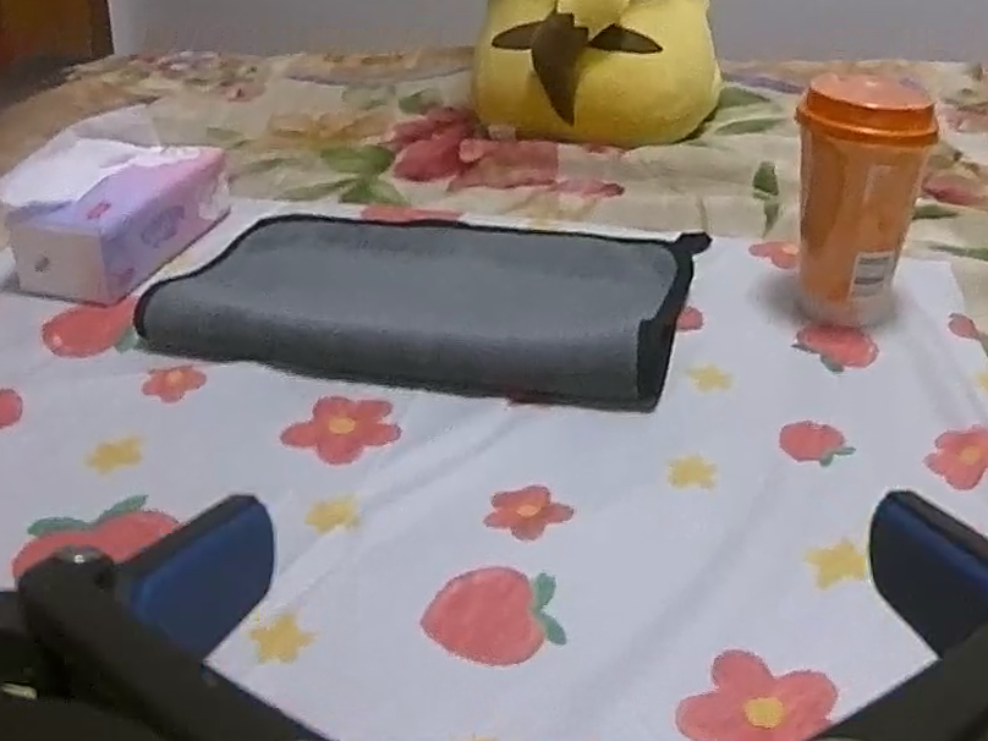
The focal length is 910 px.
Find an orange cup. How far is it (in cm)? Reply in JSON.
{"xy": [867, 129], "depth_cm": 45.6}
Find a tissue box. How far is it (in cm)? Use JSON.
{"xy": [86, 251], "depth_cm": 51.0}
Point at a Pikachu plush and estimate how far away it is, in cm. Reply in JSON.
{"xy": [596, 47], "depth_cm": 79.1}
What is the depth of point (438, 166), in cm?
79.5
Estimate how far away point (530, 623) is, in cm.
31.5
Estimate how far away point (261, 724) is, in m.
0.060
